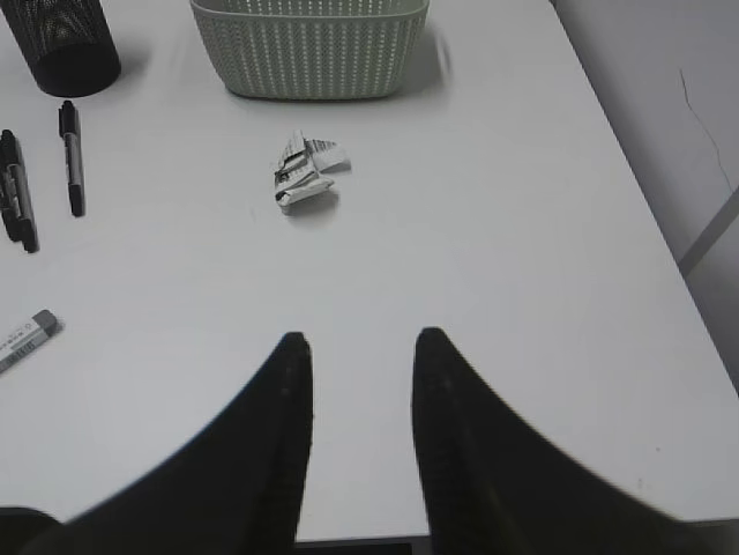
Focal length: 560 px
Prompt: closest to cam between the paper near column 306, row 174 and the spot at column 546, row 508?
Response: The spot at column 546, row 508.

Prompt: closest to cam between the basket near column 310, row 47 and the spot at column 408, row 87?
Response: The basket near column 310, row 47.

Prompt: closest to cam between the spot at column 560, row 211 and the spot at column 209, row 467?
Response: The spot at column 209, row 467.

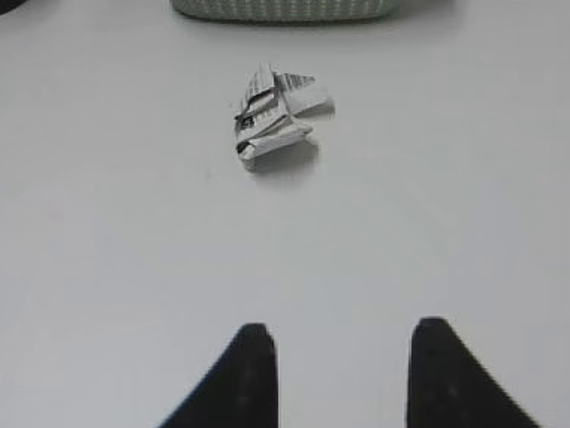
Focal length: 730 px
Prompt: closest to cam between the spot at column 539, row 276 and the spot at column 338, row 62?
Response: The spot at column 539, row 276.

